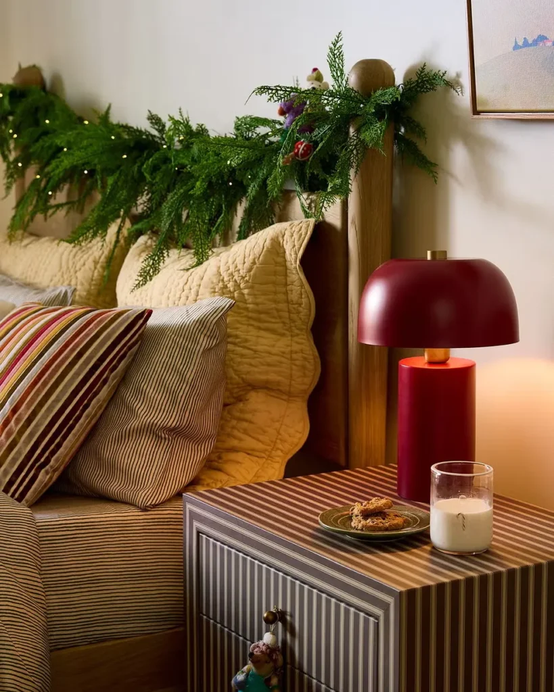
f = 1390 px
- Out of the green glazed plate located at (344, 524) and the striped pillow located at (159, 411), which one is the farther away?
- the striped pillow
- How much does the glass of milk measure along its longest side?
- 0.11 metres
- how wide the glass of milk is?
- 0.07 metres
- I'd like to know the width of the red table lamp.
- 0.21 metres
